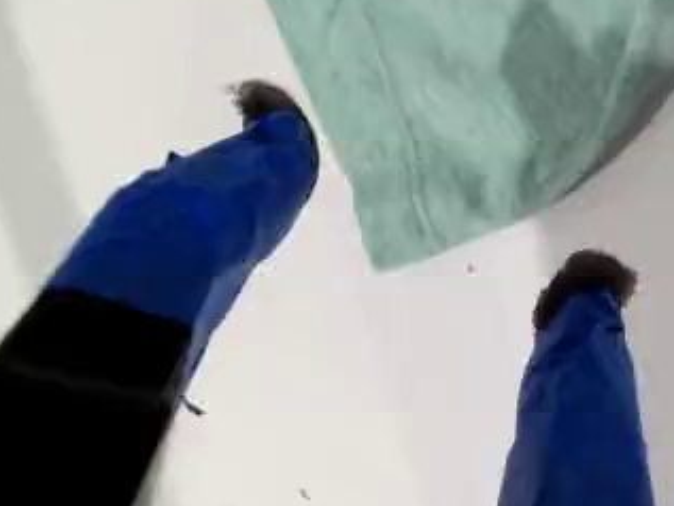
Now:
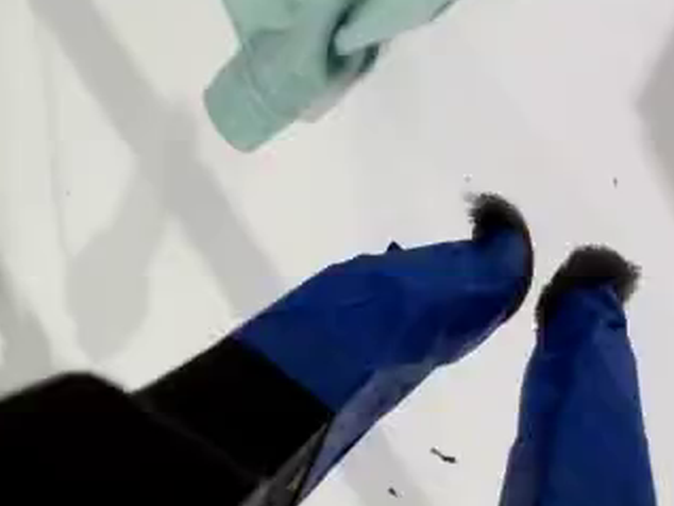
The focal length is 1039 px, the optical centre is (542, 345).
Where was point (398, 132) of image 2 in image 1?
[233, 23]
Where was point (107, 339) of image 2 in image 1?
out of view
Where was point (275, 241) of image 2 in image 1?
[43, 89]
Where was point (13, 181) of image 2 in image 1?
out of view
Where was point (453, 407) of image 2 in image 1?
[218, 355]
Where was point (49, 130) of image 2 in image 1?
out of view
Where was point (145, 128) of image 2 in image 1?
out of view
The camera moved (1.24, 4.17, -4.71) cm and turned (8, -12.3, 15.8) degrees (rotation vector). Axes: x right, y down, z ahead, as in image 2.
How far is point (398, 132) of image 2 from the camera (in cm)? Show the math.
Match in image 1: (233, 23)
Lens distortion: small
With the camera's turn undone = (233, 23) rotated by (-8, 12.3, -15.8) degrees = (417, 245)
Disparity in y = 245 - 132 = 113 px
Pixels from centre = 245 - 345 = -100 px
Depth = (focal length · move down - pixels from centre · move ahead) / disparity = (1039 · 4.17 - (-100) · (-4.71)) / 113 = (4332.63 - 471) / 113 = 3861.63 / 113 = 34.2 cm
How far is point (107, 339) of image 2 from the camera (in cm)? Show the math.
Match in image 1: out of view, so can't triangulate
Depth ≈ 46.3 cm
